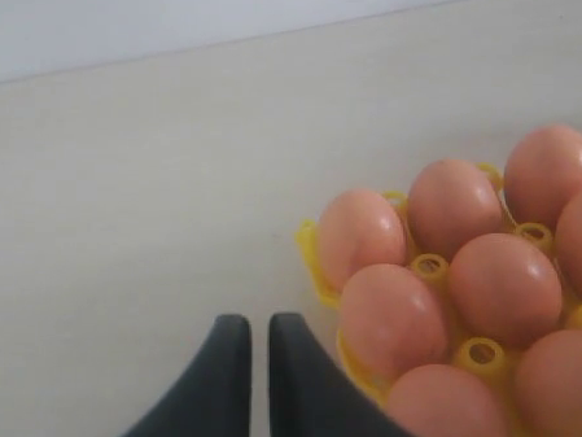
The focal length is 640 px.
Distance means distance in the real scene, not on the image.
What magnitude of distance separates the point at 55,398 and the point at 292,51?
30.3cm

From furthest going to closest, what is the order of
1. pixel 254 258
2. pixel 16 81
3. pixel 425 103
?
pixel 16 81 > pixel 425 103 > pixel 254 258

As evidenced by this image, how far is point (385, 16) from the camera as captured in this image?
0.491 metres

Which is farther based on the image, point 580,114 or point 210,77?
point 210,77

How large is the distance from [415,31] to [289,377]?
418 millimetres

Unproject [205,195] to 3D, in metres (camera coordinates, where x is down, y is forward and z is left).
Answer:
(-0.013, 0.356, 0.048)

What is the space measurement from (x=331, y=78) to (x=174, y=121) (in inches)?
4.32

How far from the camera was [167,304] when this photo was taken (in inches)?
11.71

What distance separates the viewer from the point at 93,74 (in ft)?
1.589

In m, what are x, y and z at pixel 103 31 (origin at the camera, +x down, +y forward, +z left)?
(-0.142, 0.481, 0.143)

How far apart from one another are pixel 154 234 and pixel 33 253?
0.221 ft

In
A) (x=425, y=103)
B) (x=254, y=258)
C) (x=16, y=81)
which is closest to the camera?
(x=254, y=258)

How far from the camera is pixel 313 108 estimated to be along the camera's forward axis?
0.408 metres

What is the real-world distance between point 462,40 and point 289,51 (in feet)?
0.397

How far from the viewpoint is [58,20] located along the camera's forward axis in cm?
47.1

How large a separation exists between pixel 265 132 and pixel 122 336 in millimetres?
164

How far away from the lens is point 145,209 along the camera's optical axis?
354mm

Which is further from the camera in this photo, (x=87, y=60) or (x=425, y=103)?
(x=87, y=60)

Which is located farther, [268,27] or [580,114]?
[268,27]

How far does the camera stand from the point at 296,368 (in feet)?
0.305

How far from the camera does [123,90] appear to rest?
1.505 feet

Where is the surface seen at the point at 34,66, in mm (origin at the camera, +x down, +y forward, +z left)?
(-119, 492, 201)

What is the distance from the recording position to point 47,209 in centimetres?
36.7
